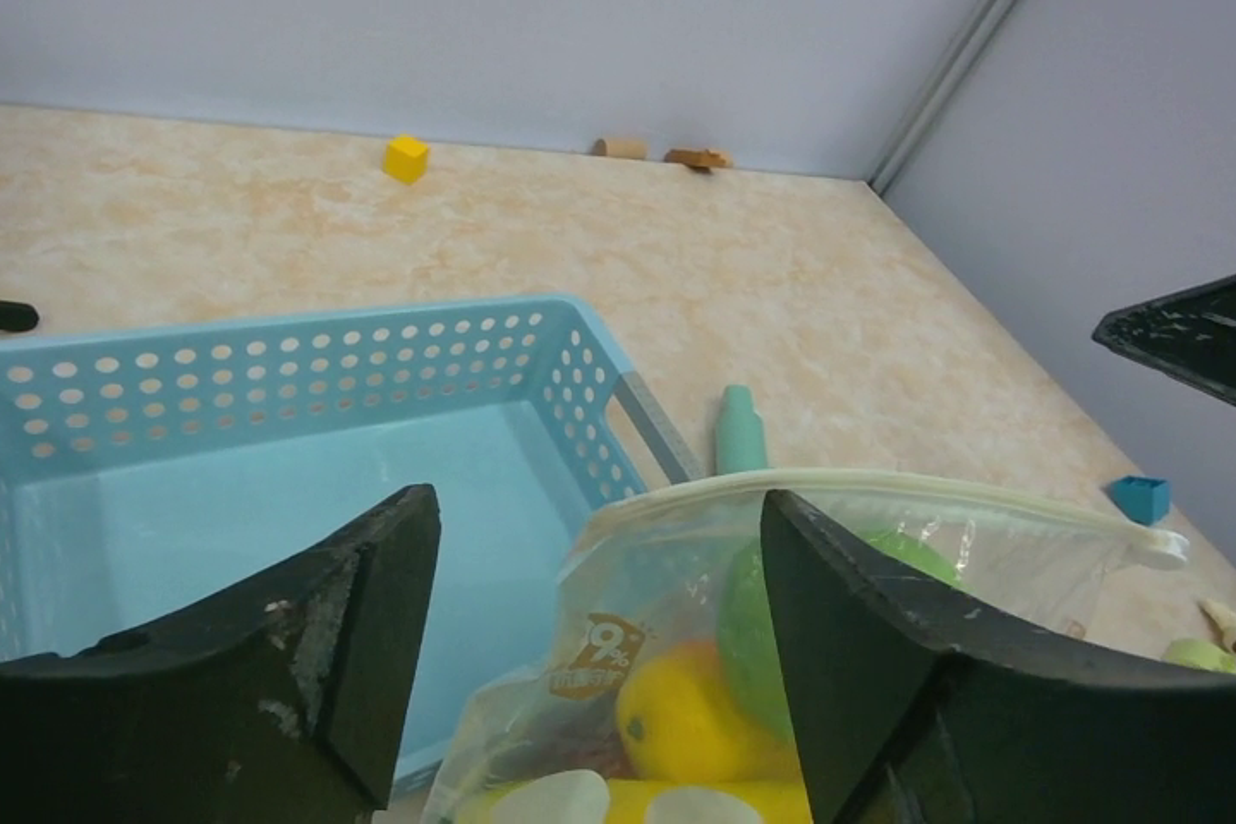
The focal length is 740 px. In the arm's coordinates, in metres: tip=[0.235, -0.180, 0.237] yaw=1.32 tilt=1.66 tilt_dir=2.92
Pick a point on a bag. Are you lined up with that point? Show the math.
Bag: at (639, 716)
Where the gripper would land, going straight down: below the image
Error right in the image ≈ 0.040 m
Error up in the image ≈ -0.005 m (as if seen from straight overhead; perspective puts the point's pixel above the landing spot)
Image right, in the arm's axes = (cos(yaw), sin(yaw)) = (cos(1.32), sin(1.32)) = (0.248, 0.969)
Image up, in the arm's axes = (-sin(yaw), cos(yaw)) = (-0.969, 0.248)
Move = error right · image right + error up · image up = 0.040 · (0.248, 0.969) + (-0.005) · (-0.969, 0.248) = (0.015, 0.038) m
Goal = tip + move = (0.235, -0.180) + (0.015, 0.038) = (0.250, -0.142) m
Distance to move = √(0.015² + 0.038²) = 0.041 m
Lined up (within 0.02 m)? 0.041 ≥ 0.02, so no
